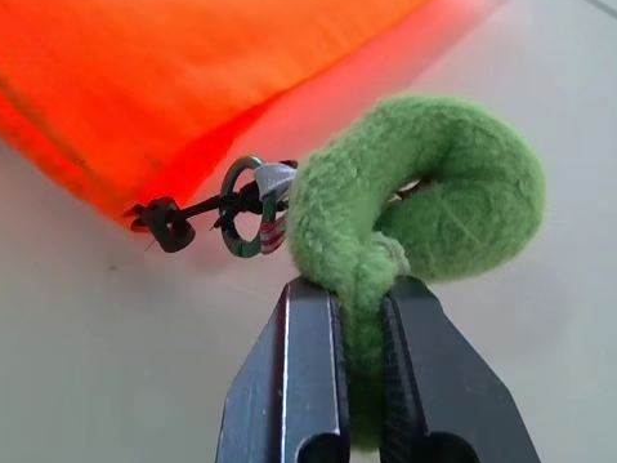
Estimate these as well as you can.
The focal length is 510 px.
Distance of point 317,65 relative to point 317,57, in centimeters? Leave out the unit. 0.3
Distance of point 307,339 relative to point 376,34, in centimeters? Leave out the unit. 15.8
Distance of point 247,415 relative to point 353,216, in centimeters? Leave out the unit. 4.0
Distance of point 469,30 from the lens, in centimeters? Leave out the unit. 22.5
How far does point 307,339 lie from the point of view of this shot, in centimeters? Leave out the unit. 6.8
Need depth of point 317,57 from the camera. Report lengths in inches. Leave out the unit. 6.9
